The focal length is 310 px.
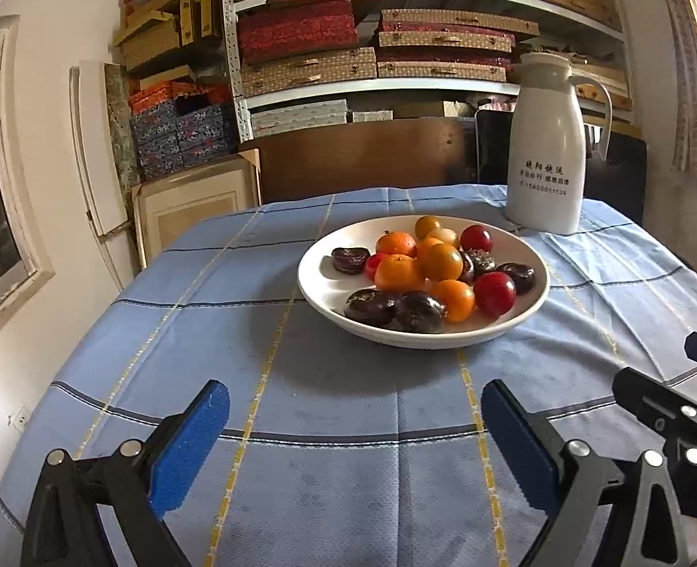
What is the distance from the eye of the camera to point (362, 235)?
1.298 feet

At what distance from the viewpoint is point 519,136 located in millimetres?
389

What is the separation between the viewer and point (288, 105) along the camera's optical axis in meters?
1.106

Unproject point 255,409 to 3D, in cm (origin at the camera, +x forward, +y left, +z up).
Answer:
(20.6, 6.9, -9.2)

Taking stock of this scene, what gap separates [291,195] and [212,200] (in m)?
0.332

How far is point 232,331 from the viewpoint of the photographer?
0.950ft

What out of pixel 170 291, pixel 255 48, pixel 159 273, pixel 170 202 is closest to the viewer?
pixel 170 291

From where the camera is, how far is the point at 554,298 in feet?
0.902

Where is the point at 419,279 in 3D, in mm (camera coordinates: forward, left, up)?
(266, -62, 3)

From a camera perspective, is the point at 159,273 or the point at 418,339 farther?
the point at 159,273

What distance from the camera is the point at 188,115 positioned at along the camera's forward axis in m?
1.114

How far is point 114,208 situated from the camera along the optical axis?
1082 millimetres

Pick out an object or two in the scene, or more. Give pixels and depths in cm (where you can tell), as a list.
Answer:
- white thermos jug (548, 148): 35.8 cm
- white plate (324, 296)
- blue checked cloth (339, 419): 19.3 cm

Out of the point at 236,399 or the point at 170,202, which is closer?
the point at 236,399

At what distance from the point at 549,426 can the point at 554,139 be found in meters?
0.453

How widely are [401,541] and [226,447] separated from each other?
5.05 inches

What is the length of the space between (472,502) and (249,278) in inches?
13.43

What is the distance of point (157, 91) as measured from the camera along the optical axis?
1042 mm
